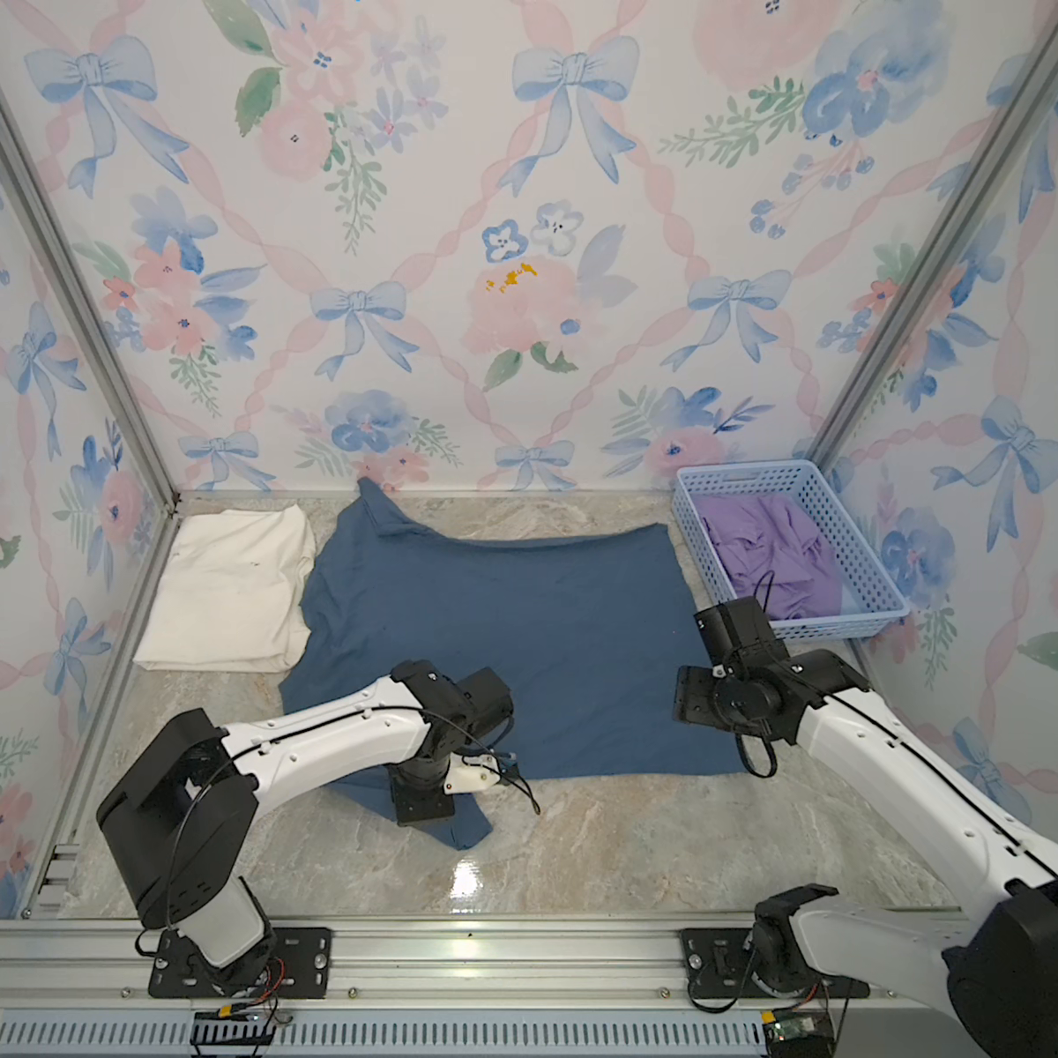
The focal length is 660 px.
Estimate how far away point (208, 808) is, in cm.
43.6
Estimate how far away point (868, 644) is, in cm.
107.2
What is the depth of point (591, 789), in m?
0.890
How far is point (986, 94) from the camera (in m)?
0.776
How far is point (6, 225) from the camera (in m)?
0.829
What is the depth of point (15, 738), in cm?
83.4
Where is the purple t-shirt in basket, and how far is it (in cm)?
(762, 542), 113.1 cm
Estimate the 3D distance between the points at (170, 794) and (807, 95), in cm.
100.4
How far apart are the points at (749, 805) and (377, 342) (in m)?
0.854
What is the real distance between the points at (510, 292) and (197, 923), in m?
0.865
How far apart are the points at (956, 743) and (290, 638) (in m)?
0.949
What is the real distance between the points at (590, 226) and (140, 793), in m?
0.867
